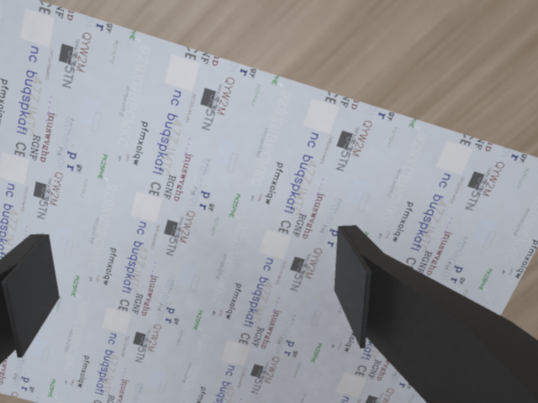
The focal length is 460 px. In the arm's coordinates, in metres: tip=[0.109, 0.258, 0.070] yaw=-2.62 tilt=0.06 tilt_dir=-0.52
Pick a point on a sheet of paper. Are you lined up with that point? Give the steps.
Sheet of paper: at (200, 211)
Spot straight below the gripper: (210, 189)
Gap right in the image ≈ -0.005 m
Gap up in the image ≈ -0.011 m
Image right, in the arm's axes = (cos(yaw), sin(yaw)) = (cos(-2.62), sin(-2.62)) = (-0.867, -0.498)
Image up, in the arm's axes = (-sin(yaw), cos(yaw)) = (0.498, -0.867)
Move = gap right * image right + gap up * image up = -0.005 * (-0.867, -0.498) + (-0.011) * (0.498, -0.867) = (-0.001, 0.012) m
New position = tip + move = (0.109, 0.258) + (-0.001, 0.012) = (0.108, 0.270) m
Distance to move = sqrt((-0.001)^2 + 0.012^2) = 0.012 m
Lined up (within 0.02 m)? 0.012 < 0.02, so yes
